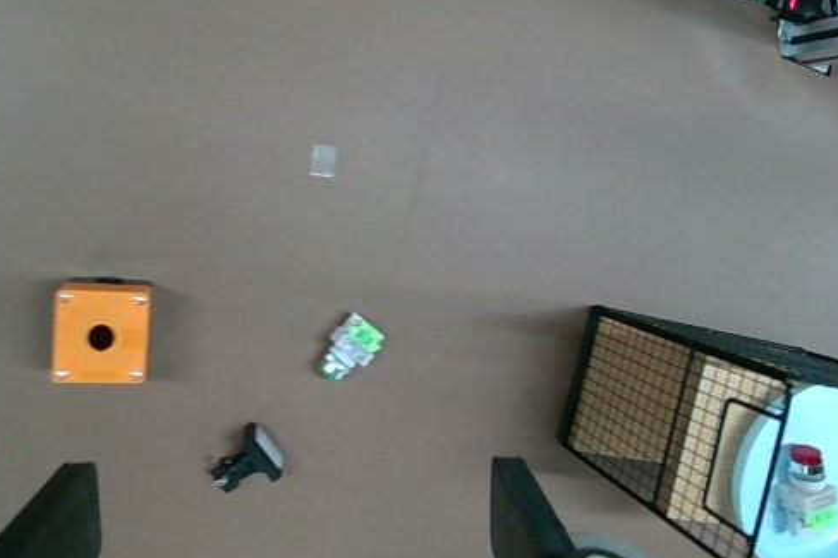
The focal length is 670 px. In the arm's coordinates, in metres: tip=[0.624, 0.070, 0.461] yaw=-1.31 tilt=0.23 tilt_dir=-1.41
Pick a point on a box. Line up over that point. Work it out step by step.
Box: at (103, 333)
Spot straight below the gripper: (214, 239)
Gap right in the picture: about -0.096 m
Gap up in the picture: about -0.066 m
Picture right, in the arm's axes = (cos(yaw), sin(yaw)) = (cos(-1.31), sin(-1.31)) = (0.258, -0.966)
Picture up, in the arm's axes = (-sin(yaw), cos(yaw)) = (0.966, 0.258)
Move = gap right * picture right + gap up * picture up = -0.096 * (0.258, -0.966) + (-0.066) * (0.966, 0.258) = (-0.089, 0.076) m
Goal = tip + move = (0.624, 0.070) + (-0.089, 0.076) = (0.535, 0.146) m
Length of the move = sqrt((-0.089)^2 + 0.076^2) = 0.117 m
Lined up to begin with (within 0.02 m)? 0.117 >= 0.02, so no
